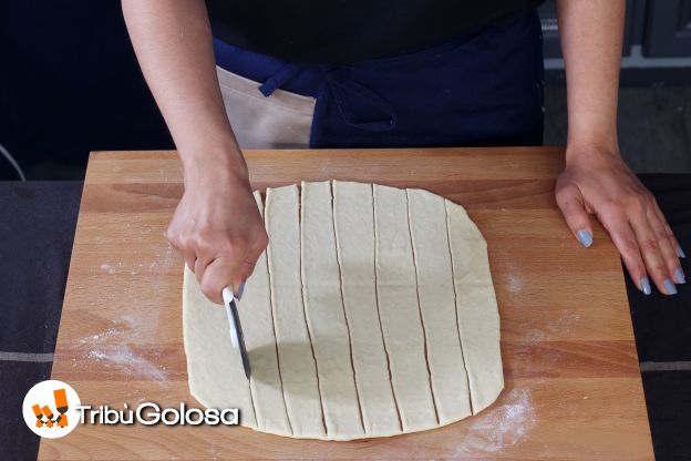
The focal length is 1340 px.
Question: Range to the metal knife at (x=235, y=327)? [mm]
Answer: 1488mm

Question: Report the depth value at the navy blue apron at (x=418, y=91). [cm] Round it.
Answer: 174cm

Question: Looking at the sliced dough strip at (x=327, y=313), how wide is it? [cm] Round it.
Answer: 4cm

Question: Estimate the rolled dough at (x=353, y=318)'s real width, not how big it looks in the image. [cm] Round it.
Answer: 37cm

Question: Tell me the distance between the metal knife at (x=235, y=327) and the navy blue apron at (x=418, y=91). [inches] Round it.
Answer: 17in

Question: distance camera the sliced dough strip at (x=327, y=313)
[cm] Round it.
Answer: 159cm

